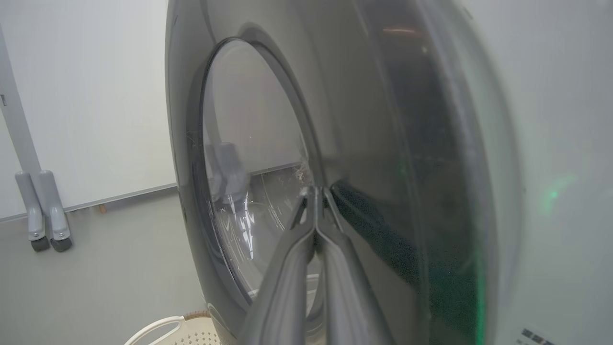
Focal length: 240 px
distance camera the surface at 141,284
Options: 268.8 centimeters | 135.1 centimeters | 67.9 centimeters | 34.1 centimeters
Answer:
67.9 centimeters
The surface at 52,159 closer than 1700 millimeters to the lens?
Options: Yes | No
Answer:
Yes
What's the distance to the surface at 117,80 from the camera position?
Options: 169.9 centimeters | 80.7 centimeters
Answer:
80.7 centimeters
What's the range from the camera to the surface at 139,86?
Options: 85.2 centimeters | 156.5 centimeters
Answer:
85.2 centimeters
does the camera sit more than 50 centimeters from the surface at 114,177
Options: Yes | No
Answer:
Yes
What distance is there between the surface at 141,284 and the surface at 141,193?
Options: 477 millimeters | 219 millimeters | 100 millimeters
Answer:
477 millimeters
